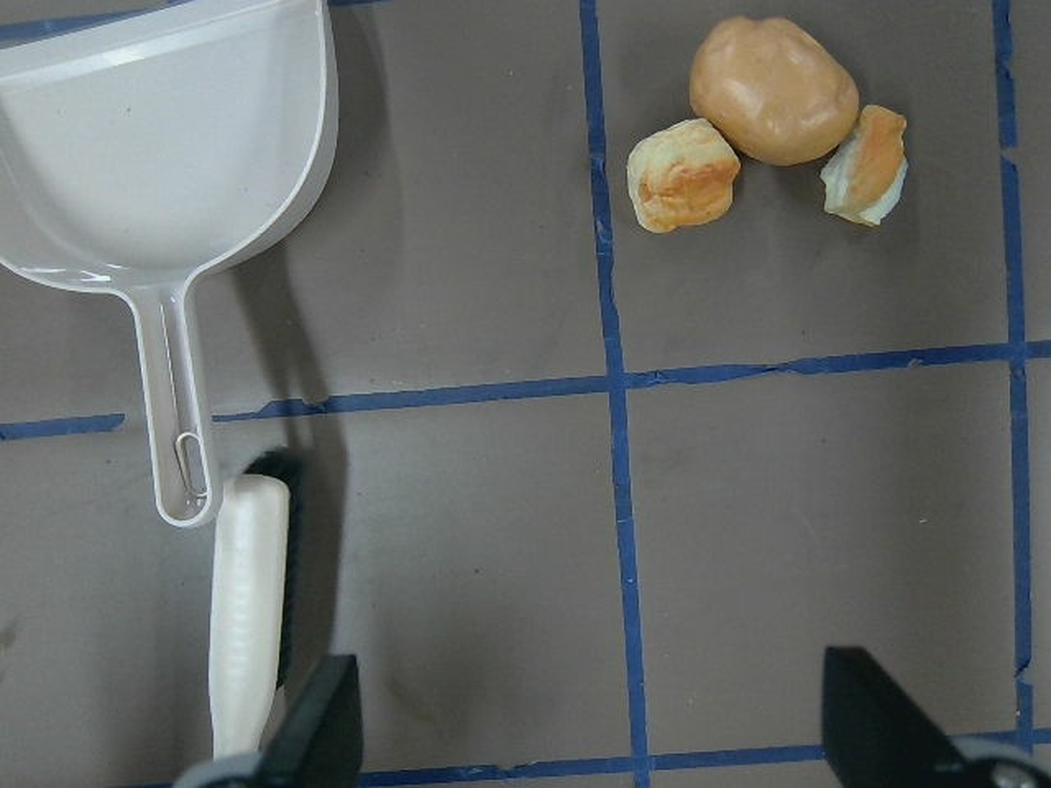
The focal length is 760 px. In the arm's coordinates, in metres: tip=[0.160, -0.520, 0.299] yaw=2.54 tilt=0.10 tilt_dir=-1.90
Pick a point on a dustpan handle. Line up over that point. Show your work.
Dustpan handle: at (188, 493)
Going straight down, the gripper lands at: (565, 483)
Gap right in the picture ≈ -0.197 m
Gap up in the picture ≈ 0.008 m
Picture right, in the arm's axes = (cos(yaw), sin(yaw)) = (cos(2.54), sin(2.54)) = (-0.824, 0.566)
Picture up, in the arm's axes = (-sin(yaw), cos(yaw)) = (-0.566, -0.824)
Move = gap right * picture right + gap up * picture up = -0.197 * (-0.824, 0.566) + 0.008 * (-0.566, -0.824) = (0.158, -0.118) m
Target = tip + move = (0.160, -0.520) + (0.158, -0.118) = (0.318, -0.638) m
Distance to move = sqrt(0.158^2 + (-0.118)^2) = 0.197 m
Lined up before the move (within 0.02 m)? 0.197 >= 0.02, so no
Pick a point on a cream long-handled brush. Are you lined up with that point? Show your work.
Cream long-handled brush: at (257, 524)
Going straight down, the gripper lands at: (565, 483)
Gap right in the picture ≈ -0.173 m
Gap up in the picture ≈ -0.015 m
Picture right, in the arm's axes = (cos(yaw), sin(yaw)) = (cos(2.54), sin(2.54)) = (-0.824, 0.566)
Picture up, in the arm's axes = (-sin(yaw), cos(yaw)) = (-0.566, -0.824)
Move = gap right * picture right + gap up * picture up = -0.173 * (-0.824, 0.566) + (-0.015) * (-0.566, -0.824) = (0.151, -0.086) m
Target = tip + move = (0.160, -0.520) + (0.151, -0.086) = (0.311, -0.606) m
Distance to move = sqrt(0.151^2 + (-0.086)^2) = 0.174 m
Lined up (within 0.02 m)? 0.174 >= 0.02, so no
